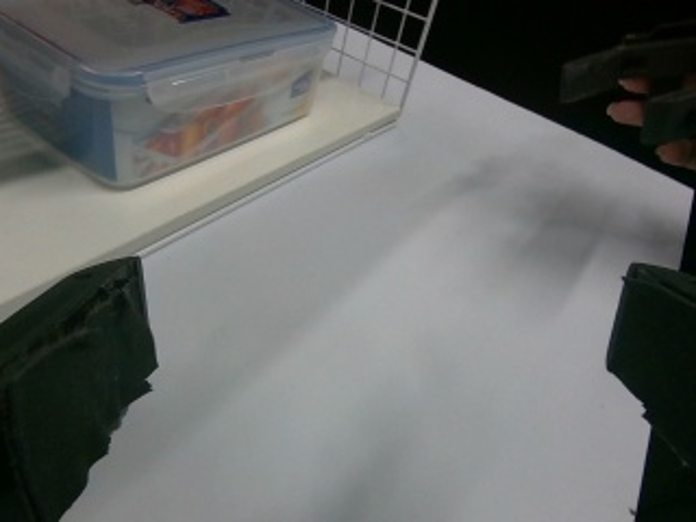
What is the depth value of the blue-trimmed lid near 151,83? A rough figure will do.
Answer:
~9in
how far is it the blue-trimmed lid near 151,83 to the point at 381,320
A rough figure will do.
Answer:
~6in
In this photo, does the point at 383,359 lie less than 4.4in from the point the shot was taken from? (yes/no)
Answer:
no
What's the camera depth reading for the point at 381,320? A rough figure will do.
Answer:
~10in
